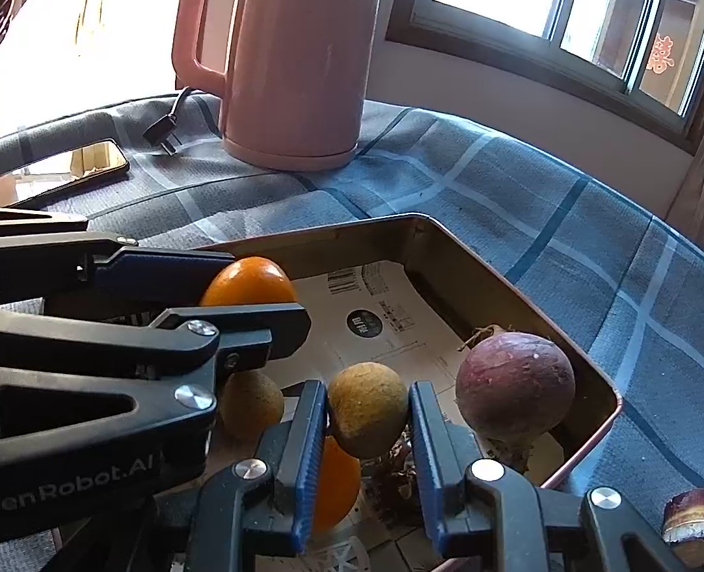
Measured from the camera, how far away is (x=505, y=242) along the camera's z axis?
29.3cm

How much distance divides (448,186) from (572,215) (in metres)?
0.112

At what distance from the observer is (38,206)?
23.7cm

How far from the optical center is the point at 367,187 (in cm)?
32.5

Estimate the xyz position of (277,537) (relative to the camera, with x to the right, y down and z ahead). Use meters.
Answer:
(-0.014, 0.048, 0.064)

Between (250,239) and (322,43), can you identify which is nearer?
(250,239)

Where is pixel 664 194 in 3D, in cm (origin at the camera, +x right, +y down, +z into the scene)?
(165.9, -49.3, 160.6)

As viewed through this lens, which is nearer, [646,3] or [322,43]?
[322,43]

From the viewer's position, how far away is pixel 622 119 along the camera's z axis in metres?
1.262

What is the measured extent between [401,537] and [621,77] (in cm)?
185.8

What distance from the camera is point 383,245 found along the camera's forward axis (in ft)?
0.719

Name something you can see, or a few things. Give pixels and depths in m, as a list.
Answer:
- round brown fruit (366,409): 0.105 m

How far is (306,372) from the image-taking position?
17.5 centimetres

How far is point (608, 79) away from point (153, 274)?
1751mm

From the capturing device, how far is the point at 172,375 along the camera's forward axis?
7.8 cm

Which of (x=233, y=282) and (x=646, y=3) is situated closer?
(x=233, y=282)

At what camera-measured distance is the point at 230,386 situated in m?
0.137
